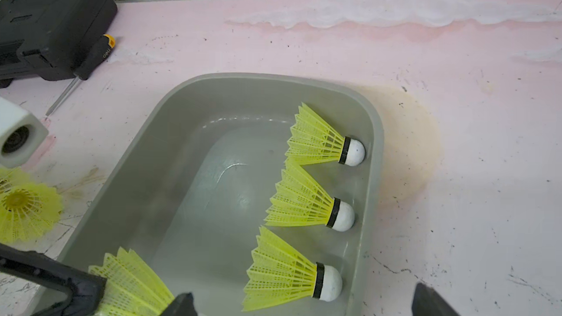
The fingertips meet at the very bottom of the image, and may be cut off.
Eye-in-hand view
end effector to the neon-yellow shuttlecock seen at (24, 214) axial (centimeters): 22
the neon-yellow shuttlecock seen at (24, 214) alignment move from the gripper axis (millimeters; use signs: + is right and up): [-348, -150]
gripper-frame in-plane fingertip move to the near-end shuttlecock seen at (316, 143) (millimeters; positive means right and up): [12, -43]
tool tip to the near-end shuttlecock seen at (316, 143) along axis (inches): 8
